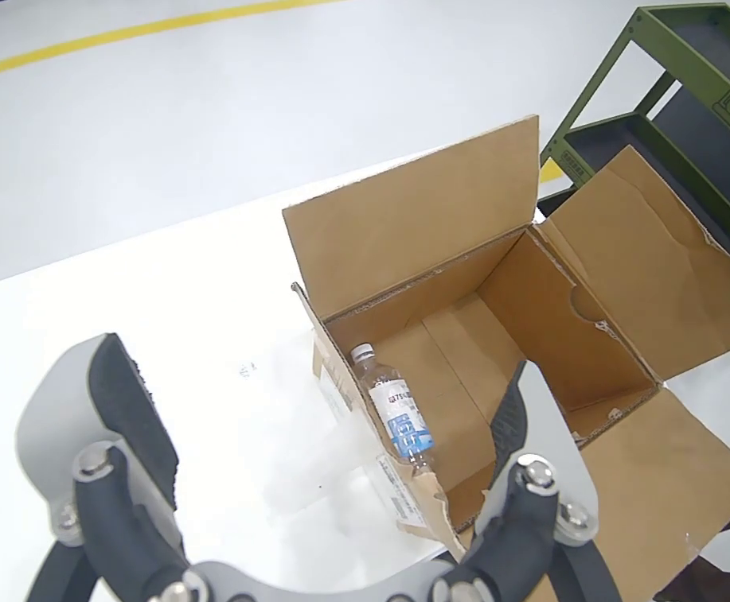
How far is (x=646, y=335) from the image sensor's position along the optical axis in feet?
1.419

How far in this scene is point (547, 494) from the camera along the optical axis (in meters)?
0.081

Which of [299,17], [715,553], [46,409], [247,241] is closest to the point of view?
[46,409]

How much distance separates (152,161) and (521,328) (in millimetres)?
1466

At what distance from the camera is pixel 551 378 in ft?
1.844

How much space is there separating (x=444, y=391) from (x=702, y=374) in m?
1.361

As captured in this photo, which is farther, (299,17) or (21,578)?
(299,17)

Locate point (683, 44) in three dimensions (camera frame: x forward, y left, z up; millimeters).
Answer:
(787, -617, 498)

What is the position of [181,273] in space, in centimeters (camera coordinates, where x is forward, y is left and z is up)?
(56.4, 28.2, 4.4)

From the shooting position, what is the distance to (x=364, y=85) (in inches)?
72.48

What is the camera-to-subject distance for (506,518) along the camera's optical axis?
2.99 inches

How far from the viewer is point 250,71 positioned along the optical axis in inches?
69.51

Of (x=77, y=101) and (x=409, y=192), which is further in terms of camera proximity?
(x=77, y=101)

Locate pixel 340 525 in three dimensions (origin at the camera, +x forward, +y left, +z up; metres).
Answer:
(0.443, 0.029, -0.280)

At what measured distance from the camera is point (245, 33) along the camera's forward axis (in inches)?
74.57

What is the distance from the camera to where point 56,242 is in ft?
3.912

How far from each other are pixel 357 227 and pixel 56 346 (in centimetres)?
45.3

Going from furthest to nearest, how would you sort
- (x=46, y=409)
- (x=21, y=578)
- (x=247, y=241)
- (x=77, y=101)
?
1. (x=77, y=101)
2. (x=247, y=241)
3. (x=21, y=578)
4. (x=46, y=409)

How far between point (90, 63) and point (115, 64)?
112mm

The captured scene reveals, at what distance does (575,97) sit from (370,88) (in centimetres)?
105.5

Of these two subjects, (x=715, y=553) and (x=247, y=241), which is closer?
(x=247, y=241)

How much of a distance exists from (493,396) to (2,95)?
2189 millimetres

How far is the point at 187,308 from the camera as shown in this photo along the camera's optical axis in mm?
539
